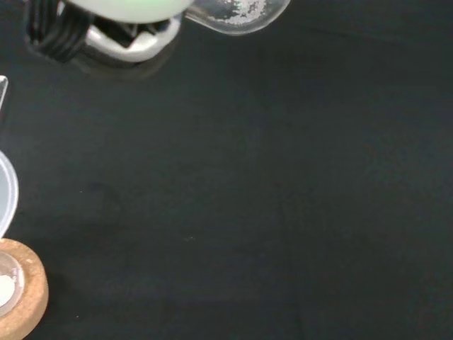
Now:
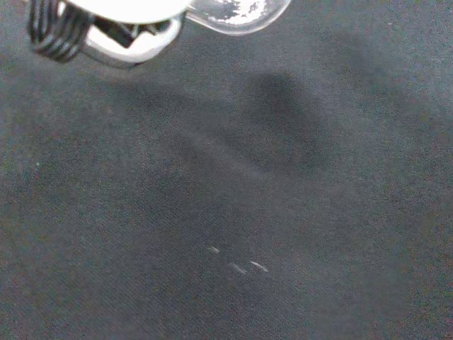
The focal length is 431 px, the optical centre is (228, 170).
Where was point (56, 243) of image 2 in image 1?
[129, 232]
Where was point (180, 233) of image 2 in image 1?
[169, 227]
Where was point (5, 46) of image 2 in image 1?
[98, 163]
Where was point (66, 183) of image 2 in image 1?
[129, 213]
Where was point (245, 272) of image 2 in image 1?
[192, 239]
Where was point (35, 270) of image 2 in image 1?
[124, 240]
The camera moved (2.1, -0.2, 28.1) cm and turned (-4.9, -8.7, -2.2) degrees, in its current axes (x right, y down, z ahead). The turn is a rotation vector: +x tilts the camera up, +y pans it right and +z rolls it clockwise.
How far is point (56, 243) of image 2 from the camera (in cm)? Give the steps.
In image 1: (129, 232)
Lens distortion: small
Without the rotation = (129, 232) rotated by (4.9, 8.7, 2.2) degrees = (195, 191)
Shift in x = 195 - 56 = 139 px
Pixels from centre = 195 - 228 = -33 px
Depth = (focal length * move right - pixels from centre * move ahead) / shift = (431 * 2.1 - (-33) * 28.1) / 139 = (905.1 - (-927.3)) / 139 = 1832.4 / 139 = 13.2 cm
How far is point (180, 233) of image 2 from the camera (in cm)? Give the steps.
In image 1: (169, 227)
Lens distortion: small
Without the rotation = (169, 227) rotated by (4.9, 8.7, 2.2) degrees = (234, 188)
Shift in x = 234 - 180 = 54 px
Pixels from centre = 234 - 228 = 6 px
Depth = (focal length * move right - pixels from centre * move ahead) / shift = (431 * 2.1 - 6 * 28.1) / 54 = (905.1 - 168.6) / 54 = 736.5 / 54 = 13.6 cm
